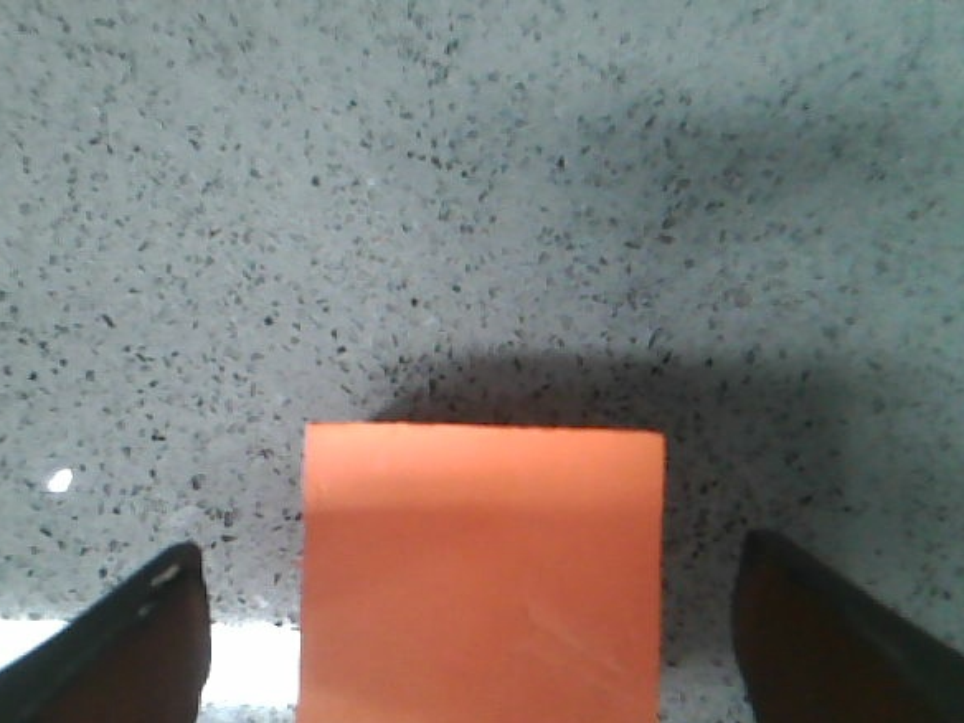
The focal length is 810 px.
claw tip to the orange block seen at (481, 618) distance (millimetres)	16
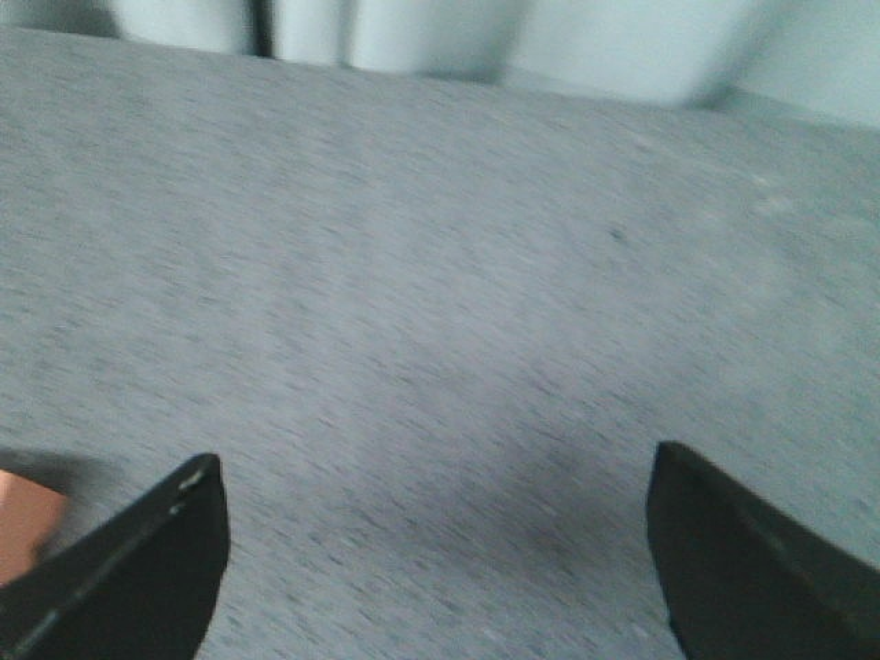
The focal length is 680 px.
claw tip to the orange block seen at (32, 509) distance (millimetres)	256
